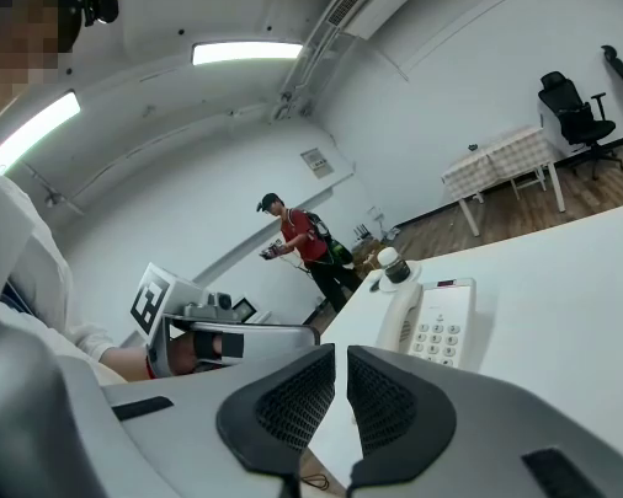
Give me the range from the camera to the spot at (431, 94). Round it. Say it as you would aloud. one hundred seventy-seven centimetres
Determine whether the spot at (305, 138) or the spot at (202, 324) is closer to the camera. the spot at (202, 324)
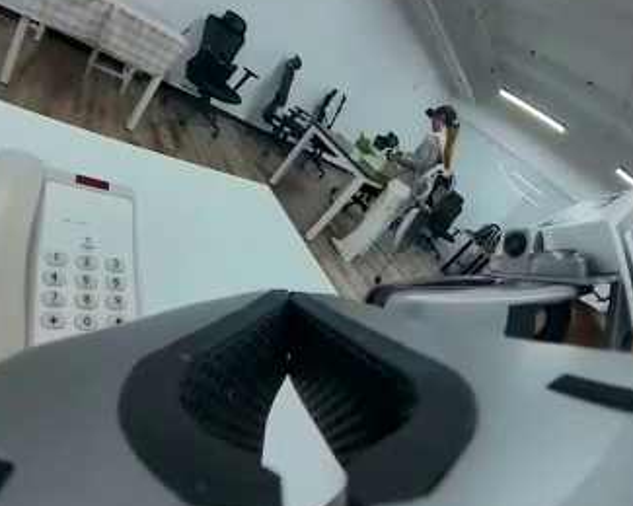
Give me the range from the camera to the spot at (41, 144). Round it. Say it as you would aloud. thirty centimetres
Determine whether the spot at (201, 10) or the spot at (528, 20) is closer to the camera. the spot at (201, 10)
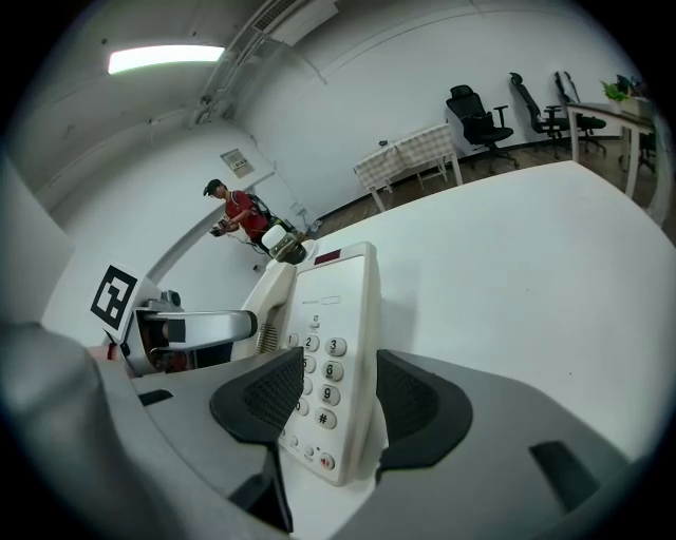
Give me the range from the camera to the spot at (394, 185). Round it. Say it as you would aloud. two hundred fifty-three centimetres
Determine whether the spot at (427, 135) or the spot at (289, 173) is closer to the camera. the spot at (427, 135)
